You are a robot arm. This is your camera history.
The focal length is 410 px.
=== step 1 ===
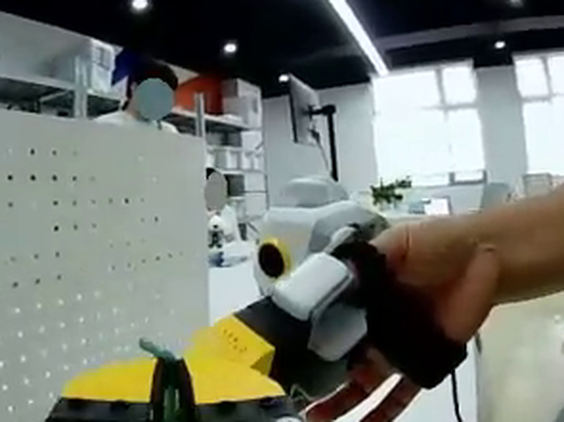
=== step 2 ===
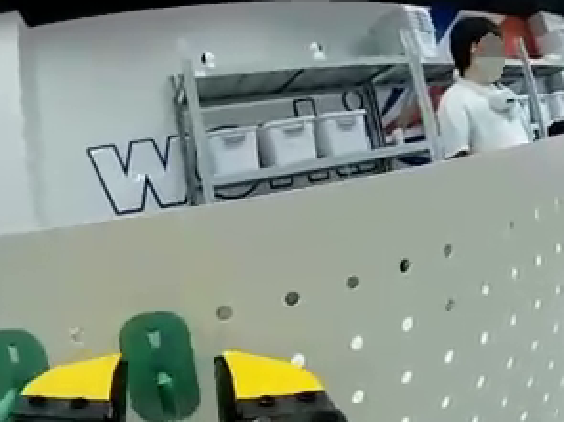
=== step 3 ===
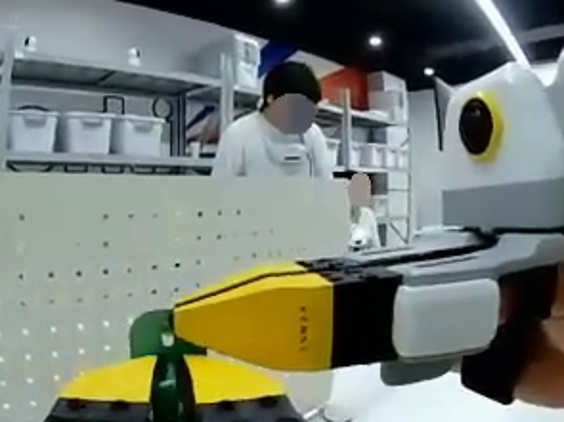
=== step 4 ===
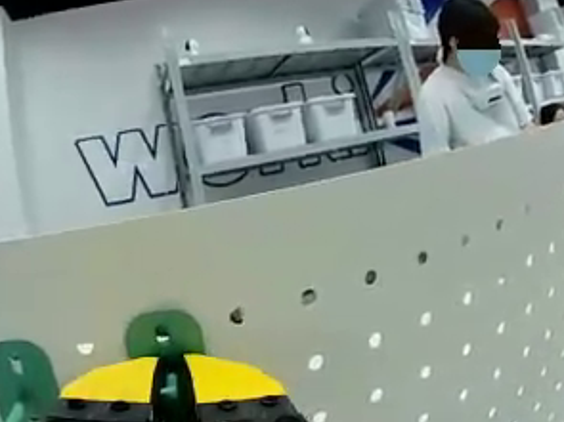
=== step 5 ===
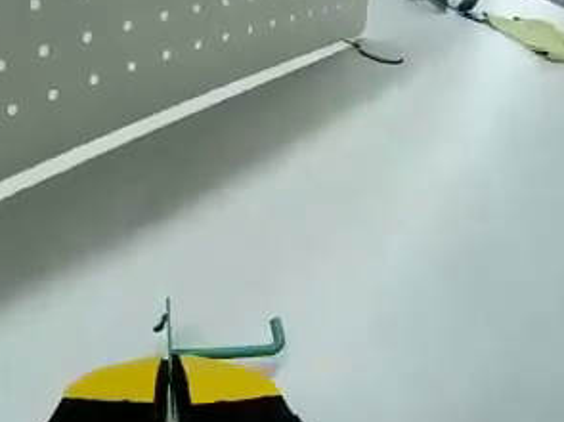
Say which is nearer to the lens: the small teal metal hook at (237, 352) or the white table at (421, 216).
The small teal metal hook

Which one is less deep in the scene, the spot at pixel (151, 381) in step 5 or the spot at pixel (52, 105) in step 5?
The spot at pixel (151, 381) in step 5

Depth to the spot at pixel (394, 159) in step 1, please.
5.8 meters

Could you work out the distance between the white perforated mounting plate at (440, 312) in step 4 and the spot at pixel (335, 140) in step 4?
2.1 meters

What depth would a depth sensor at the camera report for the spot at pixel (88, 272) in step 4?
0.1 meters

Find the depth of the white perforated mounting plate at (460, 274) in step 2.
0.2 meters

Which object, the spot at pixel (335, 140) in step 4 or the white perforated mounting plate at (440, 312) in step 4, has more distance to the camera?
The spot at pixel (335, 140) in step 4

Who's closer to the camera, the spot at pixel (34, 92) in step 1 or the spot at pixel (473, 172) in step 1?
The spot at pixel (34, 92) in step 1

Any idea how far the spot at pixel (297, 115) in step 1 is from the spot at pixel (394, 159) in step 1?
4.0 meters

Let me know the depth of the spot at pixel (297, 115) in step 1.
2.1 meters

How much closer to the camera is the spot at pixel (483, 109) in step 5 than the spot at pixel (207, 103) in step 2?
2.2 meters

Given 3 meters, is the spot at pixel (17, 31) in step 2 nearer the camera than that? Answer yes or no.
Yes

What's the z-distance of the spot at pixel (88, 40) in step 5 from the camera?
0.2 meters

